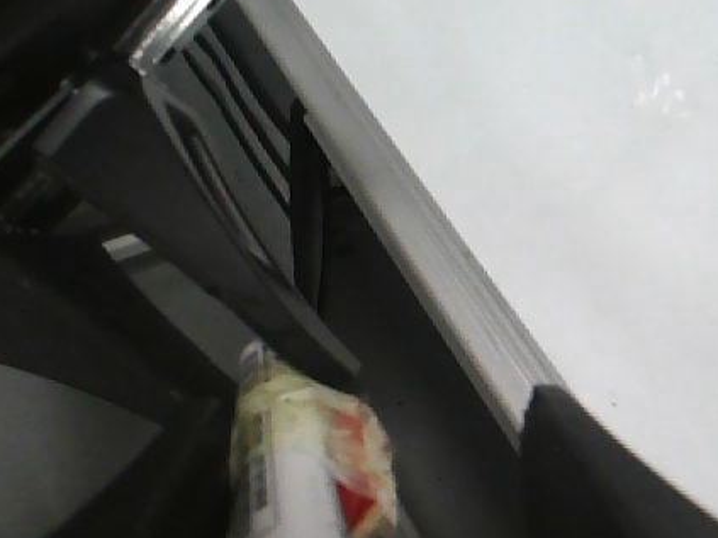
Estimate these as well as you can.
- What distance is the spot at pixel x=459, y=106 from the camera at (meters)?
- 0.267 meters.
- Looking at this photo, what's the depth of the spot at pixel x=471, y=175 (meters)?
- 0.261 meters.
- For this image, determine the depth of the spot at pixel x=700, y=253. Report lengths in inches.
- 8.3 inches.
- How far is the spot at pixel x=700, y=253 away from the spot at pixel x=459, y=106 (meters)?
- 0.093 meters.
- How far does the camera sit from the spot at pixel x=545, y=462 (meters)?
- 0.102 meters.
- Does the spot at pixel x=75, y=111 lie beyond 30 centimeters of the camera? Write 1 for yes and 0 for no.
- 0
